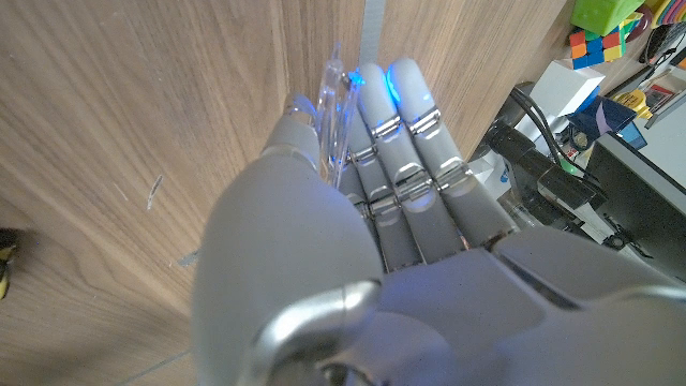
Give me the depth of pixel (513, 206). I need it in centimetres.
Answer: The camera is 94.6 cm from pixel (513, 206).
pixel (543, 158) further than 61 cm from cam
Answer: no
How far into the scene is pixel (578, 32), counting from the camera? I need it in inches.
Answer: 15.0 in or so.
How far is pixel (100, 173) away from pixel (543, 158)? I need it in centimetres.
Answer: Around 56.6 cm, point to point.
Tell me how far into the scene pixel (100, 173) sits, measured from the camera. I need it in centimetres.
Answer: Somewhere near 17.4 cm.
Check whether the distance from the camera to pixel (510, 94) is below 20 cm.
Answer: no
